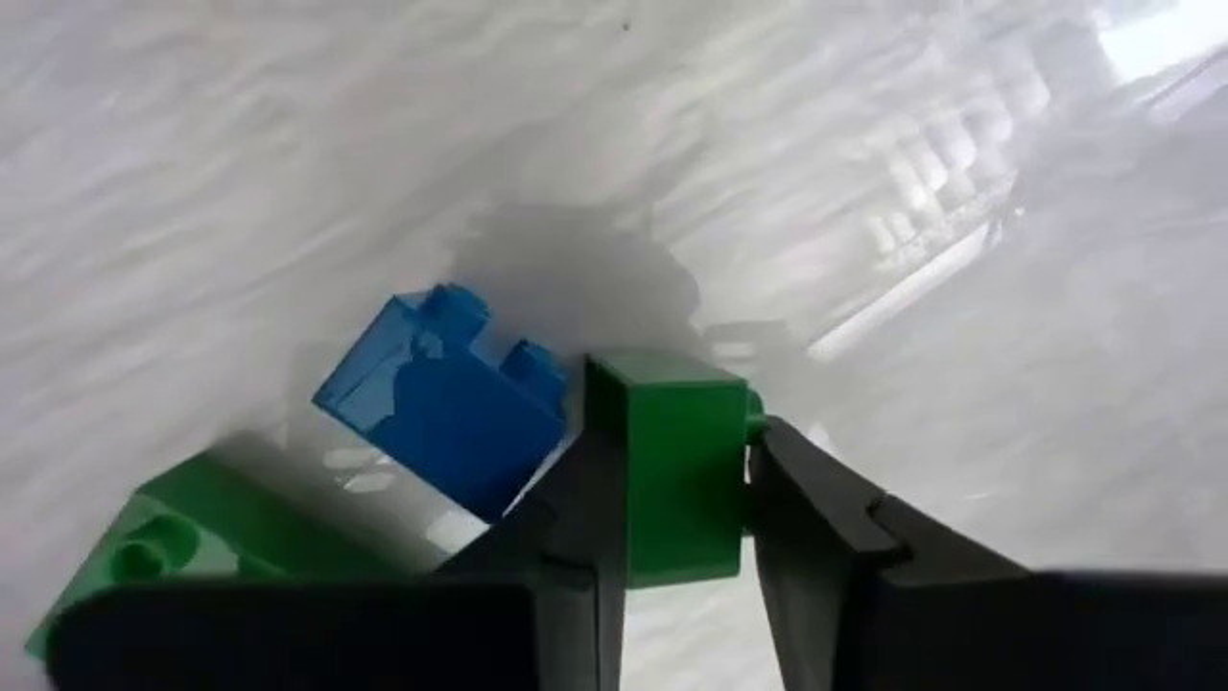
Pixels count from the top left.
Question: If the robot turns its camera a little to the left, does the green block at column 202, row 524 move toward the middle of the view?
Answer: Yes.

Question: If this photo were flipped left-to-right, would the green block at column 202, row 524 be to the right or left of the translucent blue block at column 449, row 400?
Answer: Right.

